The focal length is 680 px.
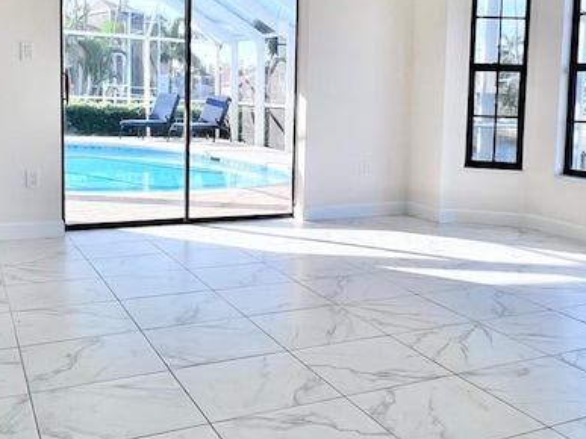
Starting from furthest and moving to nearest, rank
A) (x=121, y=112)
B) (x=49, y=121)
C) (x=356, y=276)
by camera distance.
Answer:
1. (x=121, y=112)
2. (x=49, y=121)
3. (x=356, y=276)

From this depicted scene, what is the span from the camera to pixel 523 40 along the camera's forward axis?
18.0 feet

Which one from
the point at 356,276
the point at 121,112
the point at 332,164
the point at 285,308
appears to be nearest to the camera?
the point at 285,308

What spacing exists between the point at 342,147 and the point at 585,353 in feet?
11.0

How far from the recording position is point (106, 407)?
93.8 inches

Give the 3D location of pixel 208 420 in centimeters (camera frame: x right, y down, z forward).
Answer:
(-27, 65, 229)

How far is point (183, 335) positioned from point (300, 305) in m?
0.68

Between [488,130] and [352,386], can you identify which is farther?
[488,130]

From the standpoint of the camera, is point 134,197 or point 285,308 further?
point 134,197

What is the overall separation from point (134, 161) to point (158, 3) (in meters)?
2.54

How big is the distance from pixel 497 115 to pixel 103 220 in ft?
11.2

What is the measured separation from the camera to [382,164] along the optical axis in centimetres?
608

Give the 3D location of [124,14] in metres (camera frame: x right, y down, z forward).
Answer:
(-1.65, -2.03, 6.67)

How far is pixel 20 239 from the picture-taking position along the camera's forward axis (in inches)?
195

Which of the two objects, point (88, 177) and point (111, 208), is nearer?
point (111, 208)

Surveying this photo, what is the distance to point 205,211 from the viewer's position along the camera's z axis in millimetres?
6166

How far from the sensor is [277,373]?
2666 millimetres

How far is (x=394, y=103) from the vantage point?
601cm

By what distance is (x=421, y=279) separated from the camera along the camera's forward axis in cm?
404

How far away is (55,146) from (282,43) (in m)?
2.94

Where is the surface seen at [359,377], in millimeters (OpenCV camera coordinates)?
(258, 600, 2624)

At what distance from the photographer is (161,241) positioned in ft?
16.4

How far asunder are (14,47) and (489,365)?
381cm
